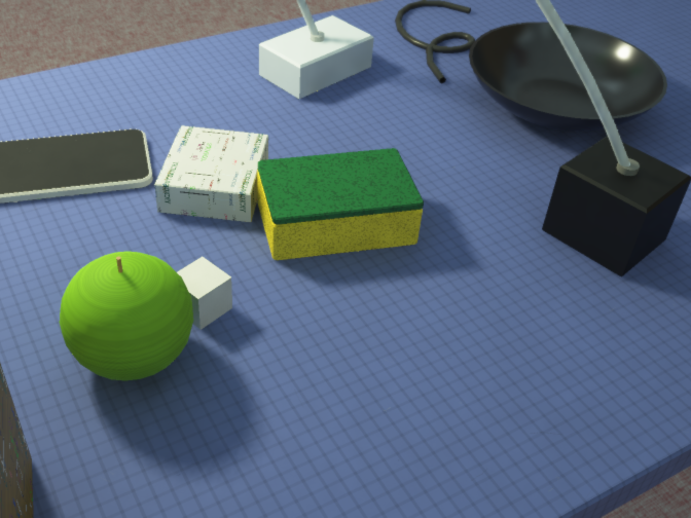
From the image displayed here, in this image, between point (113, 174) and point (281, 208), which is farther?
point (113, 174)

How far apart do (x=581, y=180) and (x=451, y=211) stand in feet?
0.34

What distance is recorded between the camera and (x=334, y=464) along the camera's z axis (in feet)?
1.50

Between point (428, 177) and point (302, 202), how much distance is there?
0.462 ft

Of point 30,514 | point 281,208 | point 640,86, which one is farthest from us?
point 640,86

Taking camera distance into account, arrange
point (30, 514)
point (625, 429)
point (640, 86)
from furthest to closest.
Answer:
1. point (640, 86)
2. point (625, 429)
3. point (30, 514)

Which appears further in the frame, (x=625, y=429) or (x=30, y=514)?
(x=625, y=429)

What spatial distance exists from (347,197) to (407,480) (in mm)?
206

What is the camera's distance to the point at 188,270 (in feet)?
1.72

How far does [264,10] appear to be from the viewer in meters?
2.47

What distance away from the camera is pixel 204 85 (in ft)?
2.46

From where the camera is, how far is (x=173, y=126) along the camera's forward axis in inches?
27.40

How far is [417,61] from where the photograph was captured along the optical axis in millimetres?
808

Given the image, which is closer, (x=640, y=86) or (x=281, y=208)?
(x=281, y=208)

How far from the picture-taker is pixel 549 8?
516mm

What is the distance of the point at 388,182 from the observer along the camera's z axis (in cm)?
59.0

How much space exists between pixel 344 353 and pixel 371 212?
4.15 inches

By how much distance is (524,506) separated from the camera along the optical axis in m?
0.45

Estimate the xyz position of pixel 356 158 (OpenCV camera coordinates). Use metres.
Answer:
(0.008, -0.074, 0.609)

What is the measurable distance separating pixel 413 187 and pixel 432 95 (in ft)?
0.67

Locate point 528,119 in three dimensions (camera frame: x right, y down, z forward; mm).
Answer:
(156, -119, 706)

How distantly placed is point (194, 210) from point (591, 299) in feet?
0.95

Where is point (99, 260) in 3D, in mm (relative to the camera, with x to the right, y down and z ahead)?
(-142, 1, 470)
